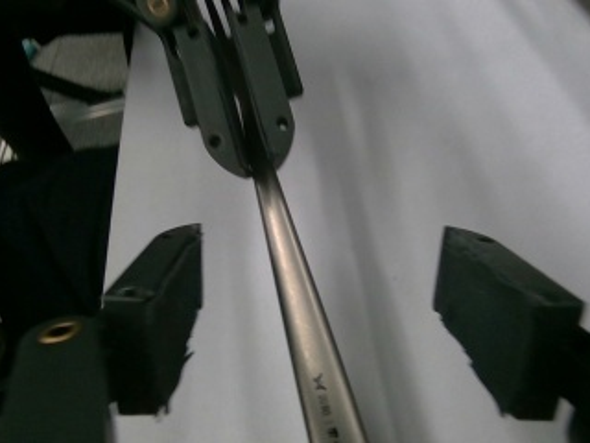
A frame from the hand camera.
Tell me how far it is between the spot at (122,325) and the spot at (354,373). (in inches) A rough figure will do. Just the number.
4
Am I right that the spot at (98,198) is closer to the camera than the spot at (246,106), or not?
No
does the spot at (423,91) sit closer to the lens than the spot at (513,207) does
No
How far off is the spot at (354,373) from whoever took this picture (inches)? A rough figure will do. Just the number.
6
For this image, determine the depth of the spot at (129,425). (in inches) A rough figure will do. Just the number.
6
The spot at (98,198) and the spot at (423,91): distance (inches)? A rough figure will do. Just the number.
9
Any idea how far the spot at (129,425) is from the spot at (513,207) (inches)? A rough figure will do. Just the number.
7
